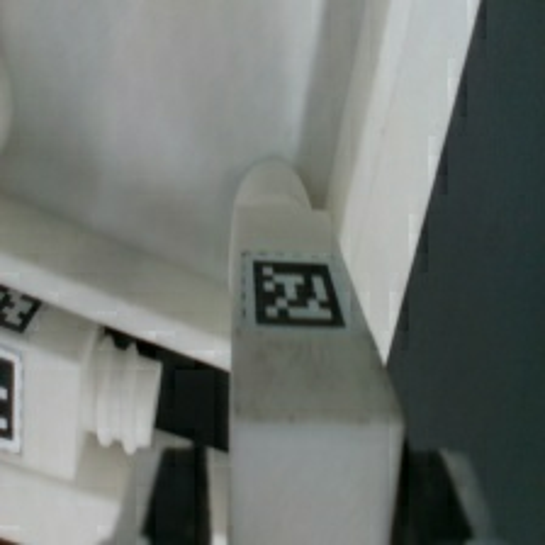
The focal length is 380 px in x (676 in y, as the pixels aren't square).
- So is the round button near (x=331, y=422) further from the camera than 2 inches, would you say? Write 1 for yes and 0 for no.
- There isn't a round button in this view.
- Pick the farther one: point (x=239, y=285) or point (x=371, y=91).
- point (x=371, y=91)
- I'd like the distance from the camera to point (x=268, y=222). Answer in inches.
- 4.5 inches
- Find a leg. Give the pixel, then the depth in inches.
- (x=302, y=341), 3.3 inches
